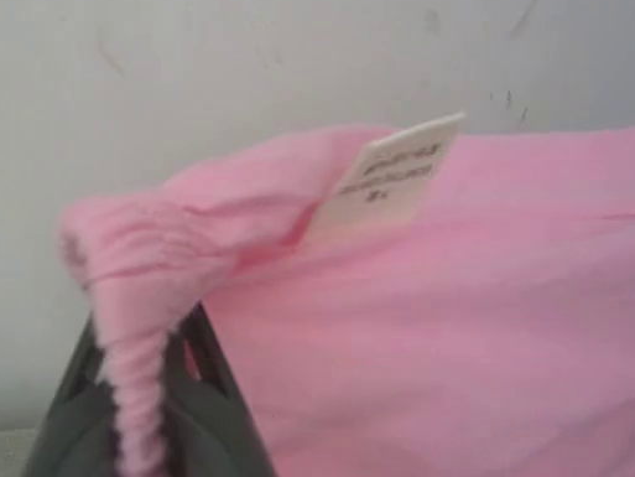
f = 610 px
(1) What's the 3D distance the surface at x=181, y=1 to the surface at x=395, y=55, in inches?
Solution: approx. 5.4 in
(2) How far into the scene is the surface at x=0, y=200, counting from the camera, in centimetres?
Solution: approx. 37.6 cm
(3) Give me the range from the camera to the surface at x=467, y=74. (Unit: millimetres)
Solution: approx. 419 mm
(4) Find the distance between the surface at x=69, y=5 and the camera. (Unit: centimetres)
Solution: approx. 31.6 cm
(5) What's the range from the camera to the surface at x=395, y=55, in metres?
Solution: approx. 0.395 m
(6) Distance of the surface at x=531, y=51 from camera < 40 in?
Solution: yes
